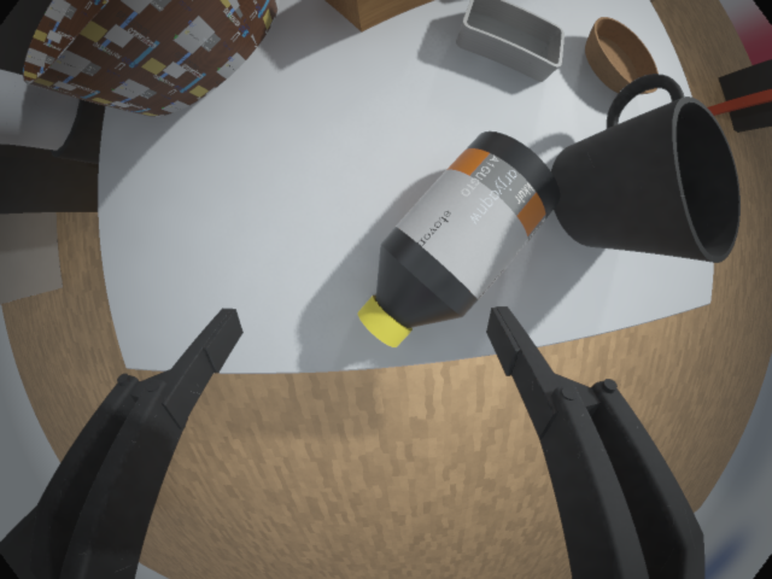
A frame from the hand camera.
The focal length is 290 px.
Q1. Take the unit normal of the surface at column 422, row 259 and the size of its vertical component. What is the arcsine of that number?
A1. 69 degrees

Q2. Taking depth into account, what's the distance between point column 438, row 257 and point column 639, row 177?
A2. 10.8cm

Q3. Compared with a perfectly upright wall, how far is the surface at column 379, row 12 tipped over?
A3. 0 degrees

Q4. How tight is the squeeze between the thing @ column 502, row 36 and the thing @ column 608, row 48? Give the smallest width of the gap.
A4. 3.2cm

